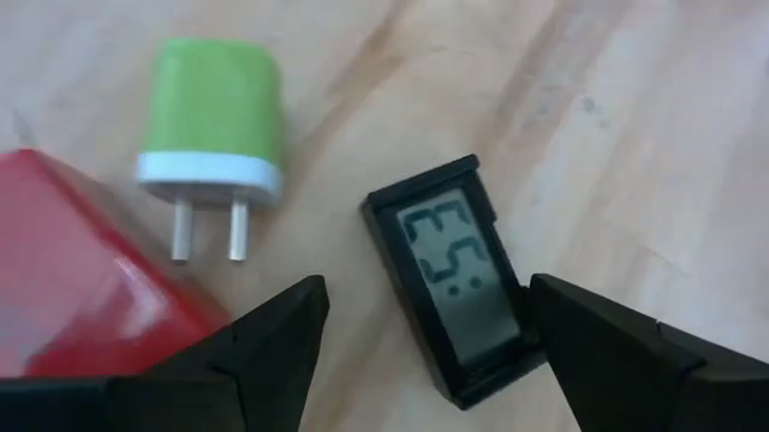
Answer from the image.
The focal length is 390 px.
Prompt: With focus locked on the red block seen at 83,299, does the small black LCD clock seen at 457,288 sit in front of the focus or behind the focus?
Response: behind the focus

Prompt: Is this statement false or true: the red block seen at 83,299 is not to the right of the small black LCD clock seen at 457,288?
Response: true

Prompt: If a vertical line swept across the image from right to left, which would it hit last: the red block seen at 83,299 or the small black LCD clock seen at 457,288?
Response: the red block

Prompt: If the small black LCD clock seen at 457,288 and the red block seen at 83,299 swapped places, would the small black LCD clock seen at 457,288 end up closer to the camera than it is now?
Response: yes

